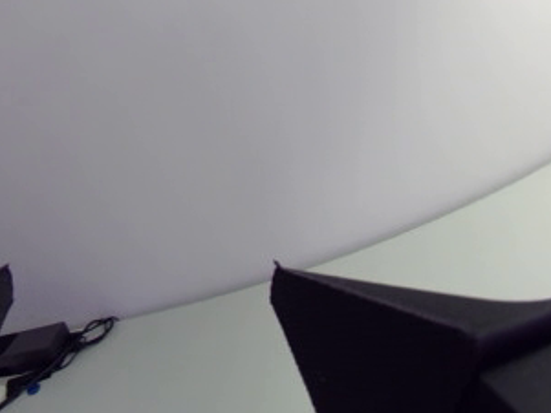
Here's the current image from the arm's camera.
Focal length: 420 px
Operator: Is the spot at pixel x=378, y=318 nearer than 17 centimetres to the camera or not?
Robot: Yes.
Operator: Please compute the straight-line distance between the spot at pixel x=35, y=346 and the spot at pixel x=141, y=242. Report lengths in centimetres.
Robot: 32.4 centimetres.
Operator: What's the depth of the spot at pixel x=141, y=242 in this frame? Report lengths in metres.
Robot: 0.831 metres.
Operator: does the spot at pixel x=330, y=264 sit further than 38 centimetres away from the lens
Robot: Yes.
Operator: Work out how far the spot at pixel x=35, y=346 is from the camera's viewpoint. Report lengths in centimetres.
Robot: 72.9 centimetres.
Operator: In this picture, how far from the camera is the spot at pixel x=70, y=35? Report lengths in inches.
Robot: 26.8 inches.
